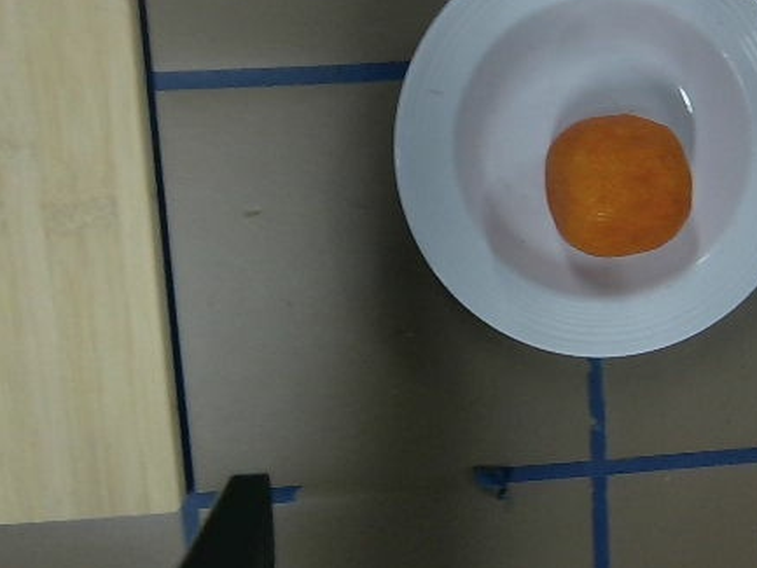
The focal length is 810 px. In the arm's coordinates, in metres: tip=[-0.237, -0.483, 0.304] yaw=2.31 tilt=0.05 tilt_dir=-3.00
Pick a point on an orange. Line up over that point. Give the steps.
Orange: at (616, 170)
Where the gripper would land: (463, 273)
Offset right in the image ≈ 0.075 m
Offset up in the image ≈ 0.054 m
Image right, in the arm's axes = (cos(yaw), sin(yaw)) = (cos(2.31), sin(2.31)) = (-0.674, 0.739)
Image up, in the arm's axes = (-sin(yaw), cos(yaw)) = (-0.739, -0.674)
Move = offset right * image right + offset up * image up = 0.075 * (-0.674, 0.739) + 0.054 * (-0.739, -0.674) = (-0.090, 0.019) m
Goal = tip + move = (-0.237, -0.483) + (-0.090, 0.019) = (-0.327, -0.464) m
Distance to move = sqrt((-0.090)^2 + 0.019^2) = 0.092 m
Lined up already (within 0.02 m)? 0.092 >= 0.02, so no
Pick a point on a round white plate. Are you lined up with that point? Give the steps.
Round white plate: at (586, 25)
Where the gripper would land: (463, 273)
Offset right in the image ≈ 0.069 m
Offset up in the image ≈ 0.131 m
Image right, in the arm's axes = (cos(yaw), sin(yaw)) = (cos(2.31), sin(2.31)) = (-0.674, 0.739)
Image up, in the arm's axes = (-sin(yaw), cos(yaw)) = (-0.739, -0.674)
Move = offset right * image right + offset up * image up = 0.069 * (-0.674, 0.739) + 0.131 * (-0.739, -0.674) = (-0.143, -0.037) m
Goal = tip + move = (-0.237, -0.483) + (-0.143, -0.037) = (-0.380, -0.520) m
Distance to move = sqrt((-0.143)^2 + (-0.037)^2) = 0.148 m
Lined up (within 0.02 m)? 0.148 >= 0.02, so no
